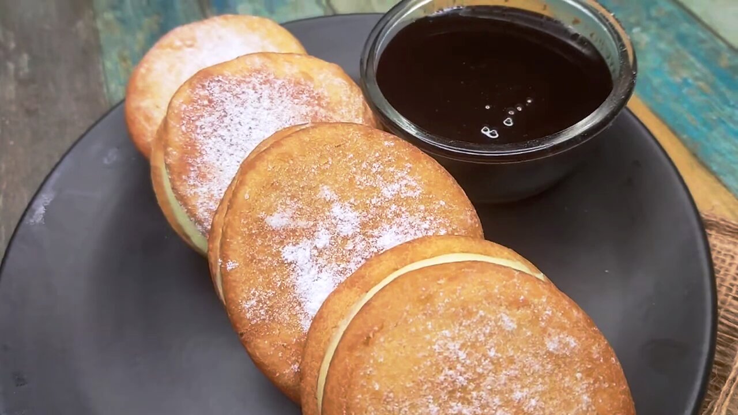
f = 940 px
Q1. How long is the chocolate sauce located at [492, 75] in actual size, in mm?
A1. 64 millimeters.

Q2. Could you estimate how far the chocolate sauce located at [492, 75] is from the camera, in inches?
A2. 10.2 inches.

